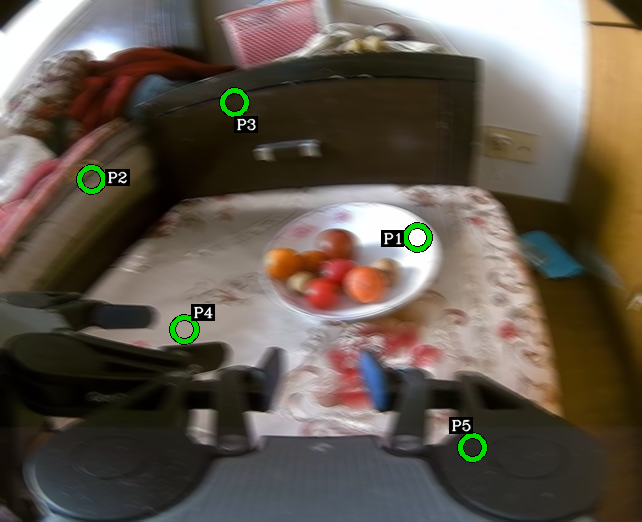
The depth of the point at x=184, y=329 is 31.2 cm.
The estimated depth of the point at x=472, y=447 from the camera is 5.1 cm.
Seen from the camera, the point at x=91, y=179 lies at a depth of 36.2 cm.
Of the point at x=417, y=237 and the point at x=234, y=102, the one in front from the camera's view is the point at x=417, y=237.
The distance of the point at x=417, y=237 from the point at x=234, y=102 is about 33.3 cm.
